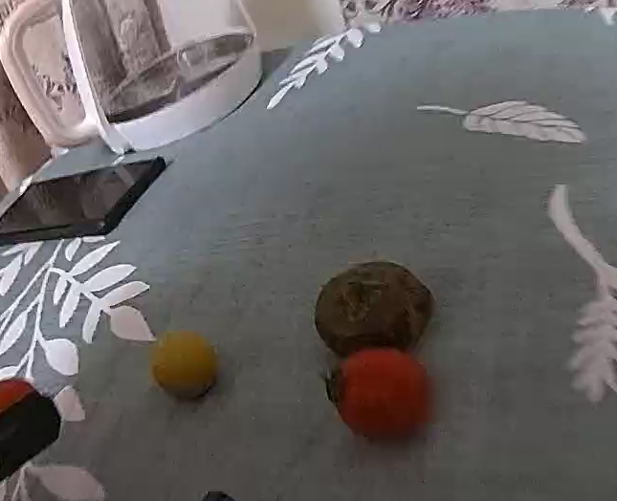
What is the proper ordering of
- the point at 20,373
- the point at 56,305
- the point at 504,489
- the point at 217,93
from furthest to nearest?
the point at 217,93
the point at 56,305
the point at 20,373
the point at 504,489

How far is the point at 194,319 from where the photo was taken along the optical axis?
10.23 inches

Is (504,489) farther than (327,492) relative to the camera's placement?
No

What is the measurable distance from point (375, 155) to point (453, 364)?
0.156 metres

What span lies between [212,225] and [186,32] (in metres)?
0.214

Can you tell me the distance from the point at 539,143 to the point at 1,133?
0.757 m

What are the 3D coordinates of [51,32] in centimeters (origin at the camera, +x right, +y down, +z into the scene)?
(-33.4, -27.6, 65.7)

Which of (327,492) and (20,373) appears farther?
(20,373)

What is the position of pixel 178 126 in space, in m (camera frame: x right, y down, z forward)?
(-0.106, -0.099, 0.455)

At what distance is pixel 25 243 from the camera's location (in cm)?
41.0

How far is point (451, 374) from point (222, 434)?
0.277 feet

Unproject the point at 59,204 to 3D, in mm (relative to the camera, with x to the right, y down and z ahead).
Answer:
(-190, -39, 418)

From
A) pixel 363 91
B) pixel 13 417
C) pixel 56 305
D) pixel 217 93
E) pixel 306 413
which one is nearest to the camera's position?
pixel 13 417

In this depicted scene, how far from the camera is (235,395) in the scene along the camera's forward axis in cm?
21.6

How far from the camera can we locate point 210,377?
0.220m

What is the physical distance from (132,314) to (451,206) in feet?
0.527

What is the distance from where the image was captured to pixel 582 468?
14.2cm

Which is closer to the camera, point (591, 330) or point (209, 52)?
point (591, 330)

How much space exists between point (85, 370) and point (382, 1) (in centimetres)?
41.5

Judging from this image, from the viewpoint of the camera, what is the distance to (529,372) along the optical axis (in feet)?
0.574

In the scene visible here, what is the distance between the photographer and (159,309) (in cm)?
27.7

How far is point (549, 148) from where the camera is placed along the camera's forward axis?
0.268m

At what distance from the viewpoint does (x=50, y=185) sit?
0.460 meters
